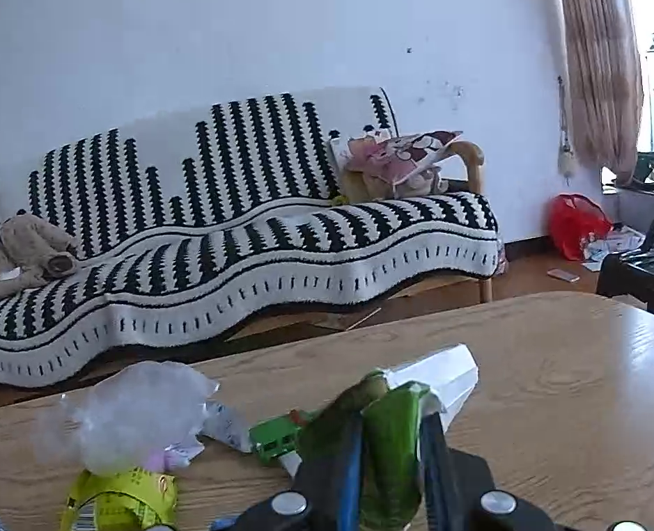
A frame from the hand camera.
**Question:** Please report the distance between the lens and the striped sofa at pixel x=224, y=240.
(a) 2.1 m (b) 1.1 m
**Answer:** (b) 1.1 m

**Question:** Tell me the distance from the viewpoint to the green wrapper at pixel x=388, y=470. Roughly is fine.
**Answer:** 0.1 m

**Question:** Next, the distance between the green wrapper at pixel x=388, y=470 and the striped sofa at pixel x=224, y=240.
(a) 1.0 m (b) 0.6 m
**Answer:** (a) 1.0 m

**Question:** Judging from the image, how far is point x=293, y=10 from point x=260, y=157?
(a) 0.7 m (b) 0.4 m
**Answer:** (a) 0.7 m

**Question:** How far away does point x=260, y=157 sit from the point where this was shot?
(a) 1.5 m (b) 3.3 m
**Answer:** (a) 1.5 m

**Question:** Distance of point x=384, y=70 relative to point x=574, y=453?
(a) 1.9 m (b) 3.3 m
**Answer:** (a) 1.9 m

